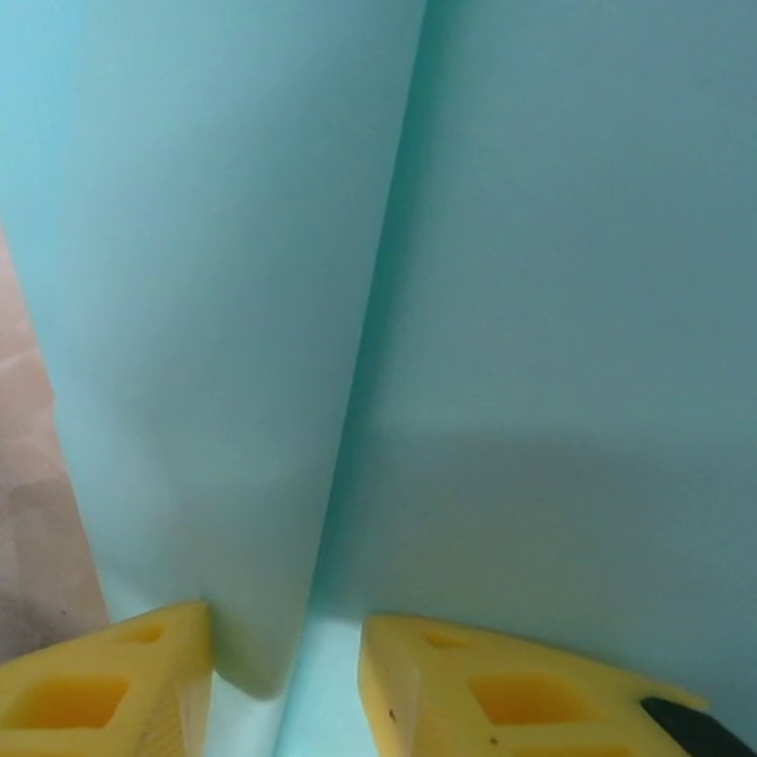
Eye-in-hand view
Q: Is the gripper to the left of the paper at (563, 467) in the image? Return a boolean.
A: true
